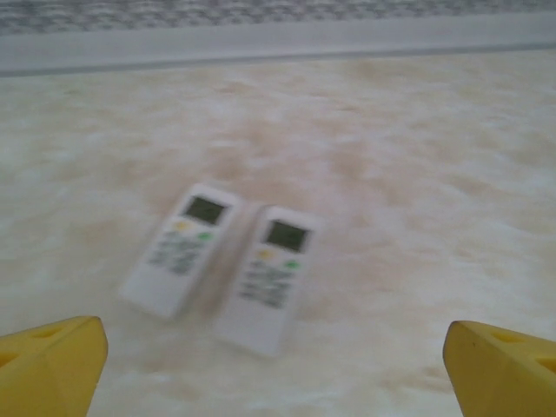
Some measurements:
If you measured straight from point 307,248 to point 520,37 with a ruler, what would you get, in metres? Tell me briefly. Taking depth into account, point 307,248 and point 520,37 are 0.518 m apart.
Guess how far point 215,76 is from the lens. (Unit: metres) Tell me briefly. The depth of point 215,76 is 0.466 m.
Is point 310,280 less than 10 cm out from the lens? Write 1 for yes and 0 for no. 0
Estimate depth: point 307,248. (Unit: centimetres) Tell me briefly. Point 307,248 lies at roughly 31.6 cm from the camera.
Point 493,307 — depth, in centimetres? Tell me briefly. Point 493,307 is at a depth of 28.4 cm.
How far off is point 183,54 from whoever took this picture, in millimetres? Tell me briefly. Along the camera's viewing axis, point 183,54 is 491 mm out.
